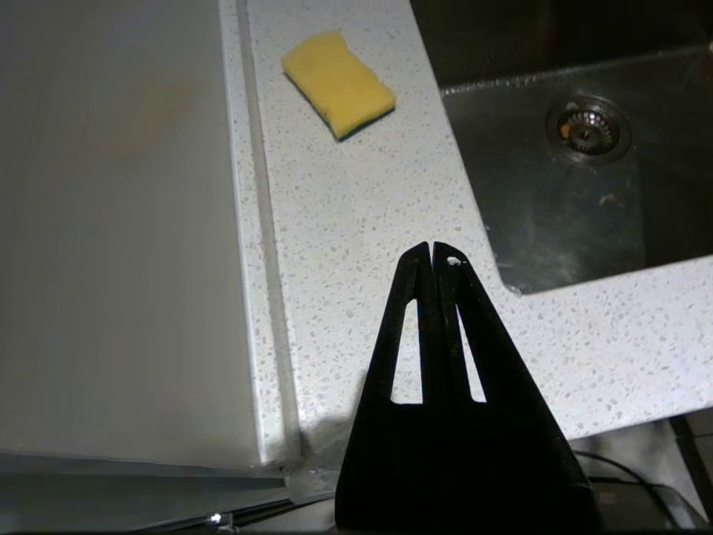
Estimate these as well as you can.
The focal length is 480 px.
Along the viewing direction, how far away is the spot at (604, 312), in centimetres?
About 32.4 cm.

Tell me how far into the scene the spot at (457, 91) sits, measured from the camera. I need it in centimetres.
Looks like 70.1 cm.

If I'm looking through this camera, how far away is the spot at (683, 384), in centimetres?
30.1 cm or so.

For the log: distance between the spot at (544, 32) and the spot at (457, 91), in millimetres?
About 138 mm, straight-line.

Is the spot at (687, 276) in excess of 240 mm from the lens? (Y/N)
Y

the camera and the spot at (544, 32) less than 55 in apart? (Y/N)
Y

